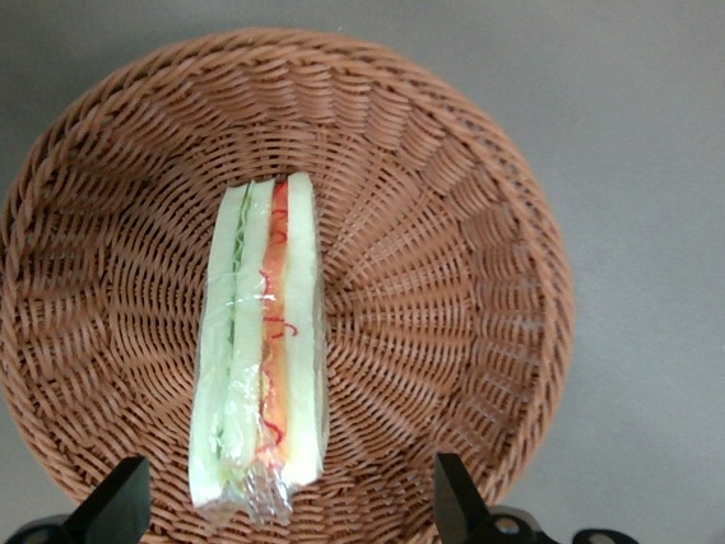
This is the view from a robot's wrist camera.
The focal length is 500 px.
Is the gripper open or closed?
It is open
For this image, is the surface at (103,473) less than 45 centimeters away from the camera?
yes
Could you estimate how far the sandwich at (263,336) is from the camera, in cm? Digits only.
20.4
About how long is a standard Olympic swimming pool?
An Olympic swimming pool is 50 metres long.
Which is at less depth: the surface at (240,147) or the surface at (598,380)?
surface at (240,147)
Can you tell how far the basket at (460,286) is from the camera, in cm? Digits only.
28.5
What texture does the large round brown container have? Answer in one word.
Woven
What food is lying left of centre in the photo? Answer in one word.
Sandwich
